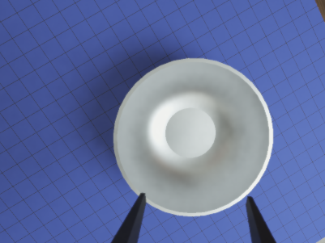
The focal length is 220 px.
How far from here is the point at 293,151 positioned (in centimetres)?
24.0

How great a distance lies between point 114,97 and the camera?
0.241 m

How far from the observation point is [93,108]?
24.2 centimetres

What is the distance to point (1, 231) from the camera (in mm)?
256

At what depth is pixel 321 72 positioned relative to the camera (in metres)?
0.232

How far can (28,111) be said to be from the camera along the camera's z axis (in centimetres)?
24.4

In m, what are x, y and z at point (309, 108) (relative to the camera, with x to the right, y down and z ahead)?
(0.168, -0.015, 0.236)

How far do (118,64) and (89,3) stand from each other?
0.206ft

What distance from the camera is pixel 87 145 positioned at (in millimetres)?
246

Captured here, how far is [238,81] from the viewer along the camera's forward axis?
0.636 feet

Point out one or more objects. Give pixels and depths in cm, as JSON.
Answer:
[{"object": "bowl", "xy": [193, 136], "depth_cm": 23.8}]

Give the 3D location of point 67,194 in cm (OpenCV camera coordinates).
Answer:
(-9.8, 7.8, 25.1)
